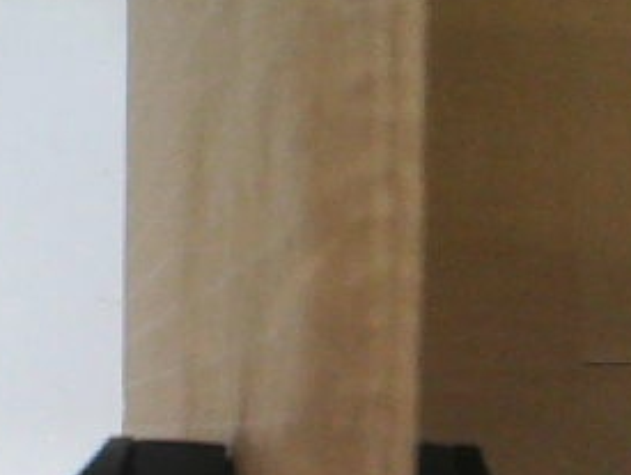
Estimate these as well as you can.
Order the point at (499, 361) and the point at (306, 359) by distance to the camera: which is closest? the point at (306, 359)
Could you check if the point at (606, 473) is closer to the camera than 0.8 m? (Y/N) Y
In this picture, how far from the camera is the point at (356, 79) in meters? about 0.084 m
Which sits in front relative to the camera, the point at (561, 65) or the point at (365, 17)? the point at (365, 17)
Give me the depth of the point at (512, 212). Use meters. about 0.382 m
